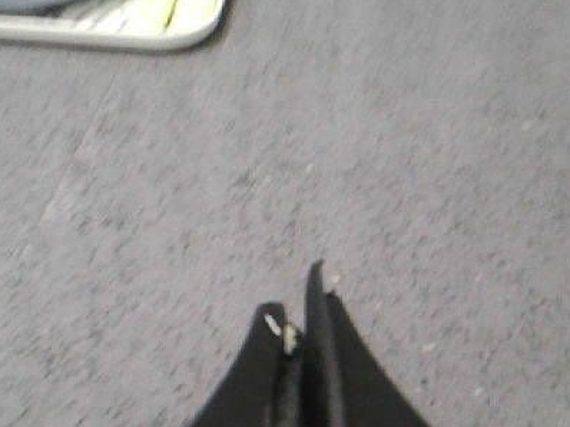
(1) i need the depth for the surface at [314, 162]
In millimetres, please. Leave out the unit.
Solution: 340
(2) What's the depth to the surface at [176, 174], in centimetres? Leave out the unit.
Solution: 33.0
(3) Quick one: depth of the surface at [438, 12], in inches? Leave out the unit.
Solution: 18.3
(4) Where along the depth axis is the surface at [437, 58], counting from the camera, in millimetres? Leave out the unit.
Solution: 419
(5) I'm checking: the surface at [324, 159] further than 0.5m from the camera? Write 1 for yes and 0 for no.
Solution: 0
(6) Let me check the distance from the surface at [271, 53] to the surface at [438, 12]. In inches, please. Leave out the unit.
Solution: 5.0
